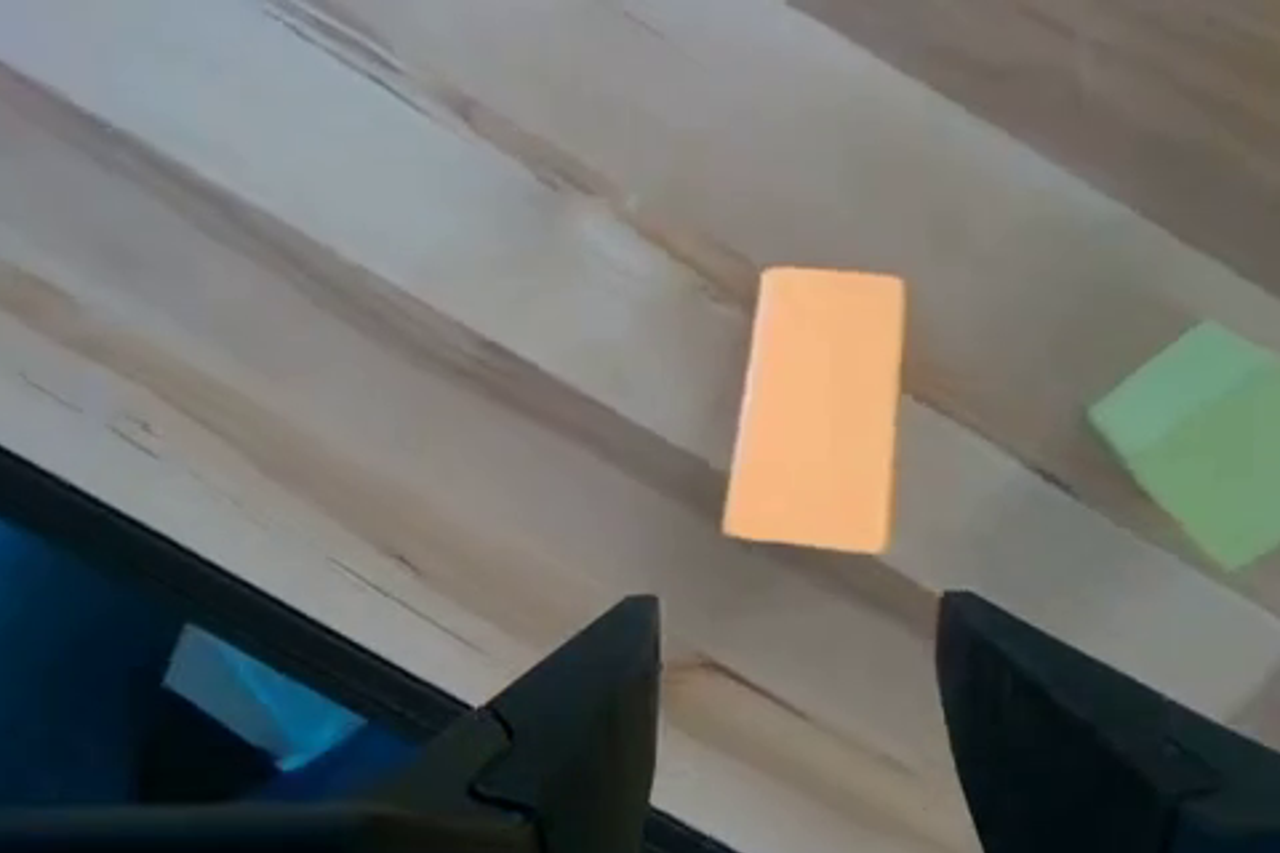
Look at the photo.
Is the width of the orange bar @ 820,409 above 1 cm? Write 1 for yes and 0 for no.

1

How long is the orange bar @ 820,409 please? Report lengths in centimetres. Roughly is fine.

5 cm

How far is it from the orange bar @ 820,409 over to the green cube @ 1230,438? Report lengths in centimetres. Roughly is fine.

7 cm

